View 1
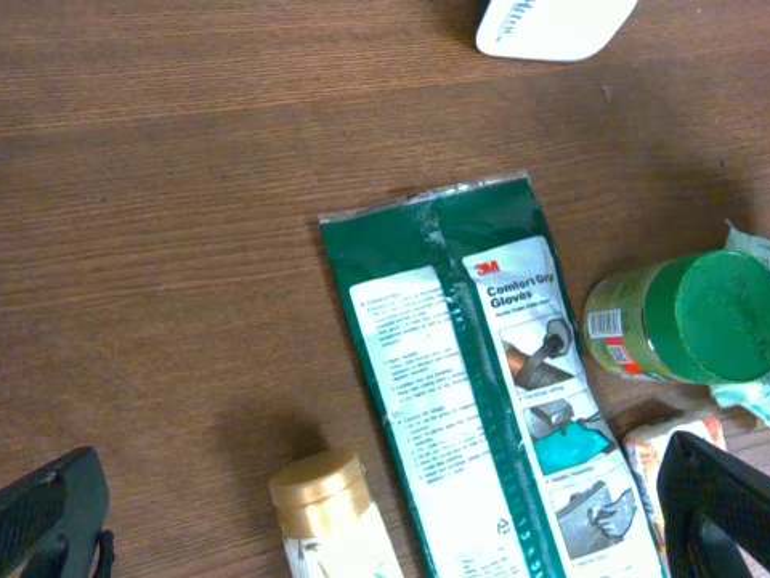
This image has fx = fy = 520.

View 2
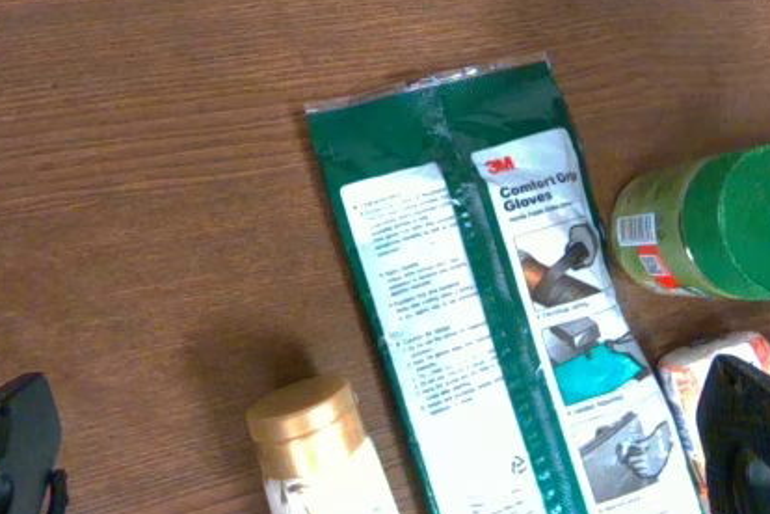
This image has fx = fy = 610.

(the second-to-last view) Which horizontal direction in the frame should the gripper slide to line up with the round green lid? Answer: right
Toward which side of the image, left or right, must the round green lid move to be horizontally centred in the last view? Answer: left
